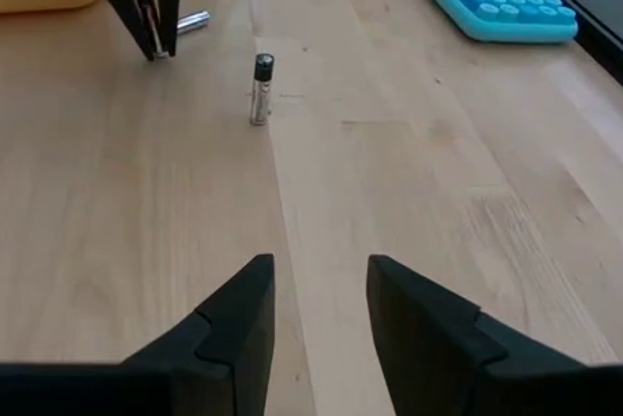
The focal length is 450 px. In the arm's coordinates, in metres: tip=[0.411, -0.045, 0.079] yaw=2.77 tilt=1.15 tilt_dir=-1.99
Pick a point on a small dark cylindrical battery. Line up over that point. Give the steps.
Small dark cylindrical battery: pixel (265, 60)
Going straight down, the gripper lands at: (285, 397)
Offset right in the picture ~ -0.015 m
Offset up in the picture ~ 0.158 m
Picture right, in the arm's axes = (cos(yaw), sin(yaw)) = (cos(2.77), sin(2.77)) = (-0.932, 0.363)
Picture up, in the arm's axes = (-sin(yaw), cos(yaw)) = (-0.363, -0.932)
Move = offset right * picture right + offset up * picture up = -0.015 * (-0.932, 0.363) + 0.158 * (-0.363, -0.932) = (-0.043, -0.153) m
Target = tip + move = (0.411, -0.045) + (-0.043, -0.153) = (0.368, -0.198) m
Length of the move = sqrt((-0.043)**2 + (-0.153)**2) = 0.159 m
Lined up already (within 0.02 m)? 0.159 >= 0.02, so no
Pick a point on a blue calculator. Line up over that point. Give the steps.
Blue calculator: pixel (495, 2)
Going straight down, the gripper lands at: (285, 397)
Offset right in the picture ~ 0.173 m
Offset up in the picture ~ 0.315 m
Picture right, in the arm's axes = (cos(yaw), sin(yaw)) = (cos(2.77), sin(2.77)) = (-0.932, 0.363)
Picture up, in the arm's axes = (-sin(yaw), cos(yaw)) = (-0.363, -0.932)
Move = offset right * picture right + offset up * picture up = 0.173 * (-0.932, 0.363) + 0.315 * (-0.363, -0.932) = (-0.276, -0.231) m
Target = tip + move = (0.411, -0.045) + (-0.276, -0.231) = (0.135, -0.276) m
Length of the move = sqrt((-0.276)**2 + (-0.231)**2) = 0.360 m
Lined up already (within 0.02 m)? 0.360 >= 0.02, so no
